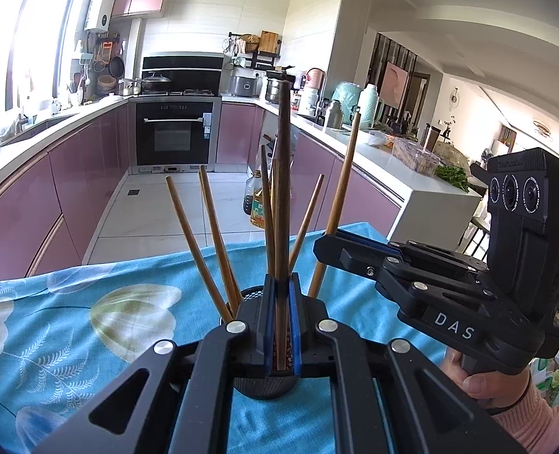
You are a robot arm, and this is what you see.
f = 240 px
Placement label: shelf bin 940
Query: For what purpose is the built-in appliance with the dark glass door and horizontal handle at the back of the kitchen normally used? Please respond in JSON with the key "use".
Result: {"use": "baking and roasting food"}
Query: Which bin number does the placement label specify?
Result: Shelf bin 940
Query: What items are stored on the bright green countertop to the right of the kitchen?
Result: The countertop is white rather than green, and it holds items such as a pitcher, bottles and a plastic container.
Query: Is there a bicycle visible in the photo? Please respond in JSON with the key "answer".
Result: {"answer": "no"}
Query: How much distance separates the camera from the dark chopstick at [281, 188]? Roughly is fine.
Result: 0.1 m
